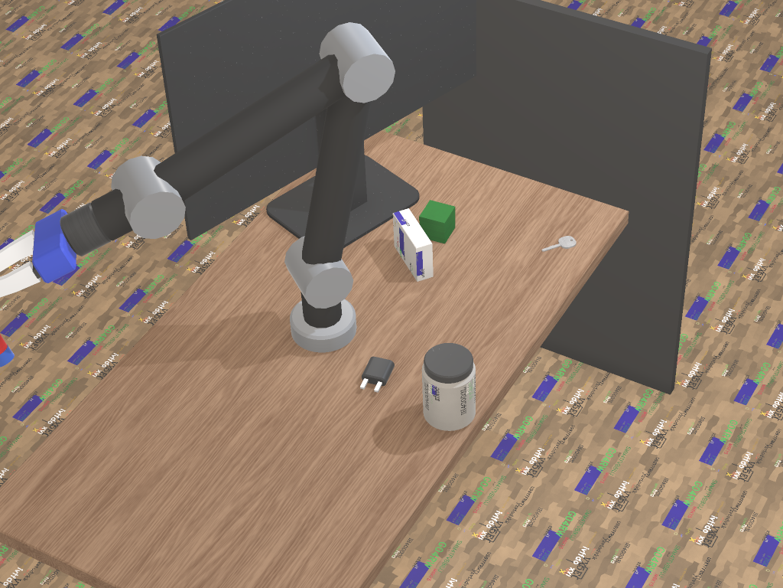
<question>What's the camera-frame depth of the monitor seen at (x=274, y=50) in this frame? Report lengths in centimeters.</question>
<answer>257 cm</answer>
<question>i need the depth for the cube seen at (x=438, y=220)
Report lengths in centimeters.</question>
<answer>277 cm</answer>
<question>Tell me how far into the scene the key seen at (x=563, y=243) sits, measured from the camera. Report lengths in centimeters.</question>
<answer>278 cm</answer>
